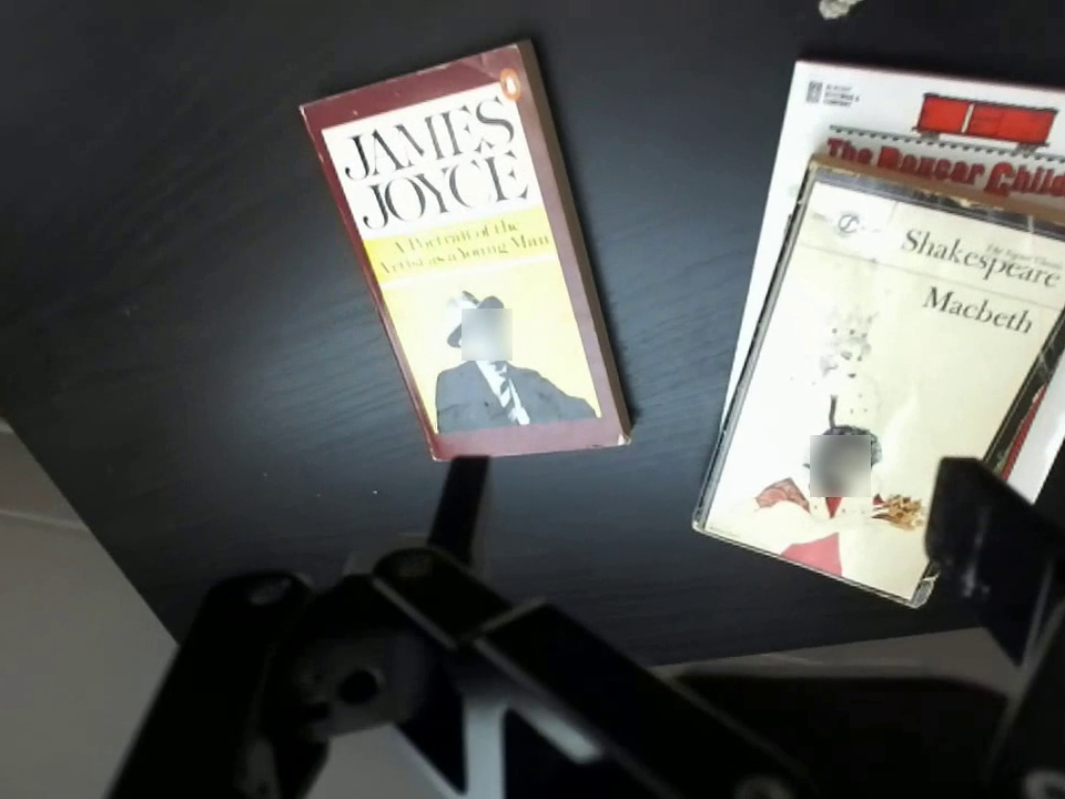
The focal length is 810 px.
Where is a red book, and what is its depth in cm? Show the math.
Pixel: (437, 142)
Endpoints: (415, 73), (525, 453)
Size in pixels = sqrt((525 - 415)**2 + (453 - 73)**2) = 396 px
Physical size ~ 18.0 cm
Depth = focal length * physical size / size in pixels = 810 * 18.0 / 396 = 36.8 cm
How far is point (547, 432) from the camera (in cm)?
39.6
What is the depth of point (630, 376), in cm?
38.7
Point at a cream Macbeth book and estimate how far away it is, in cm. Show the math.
Pixel: (940, 279)
Endpoints: (757, 330), (1028, 420)
Size in pixels = sqrt((1028 - 757)**2 + (420 - 330)**2) = 286 px
Physical size ~ 10.8 cm
Depth = focal length * physical size / size in pixels = 810 * 10.8 / 286 = 30.6 cm
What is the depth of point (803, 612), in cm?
43.0
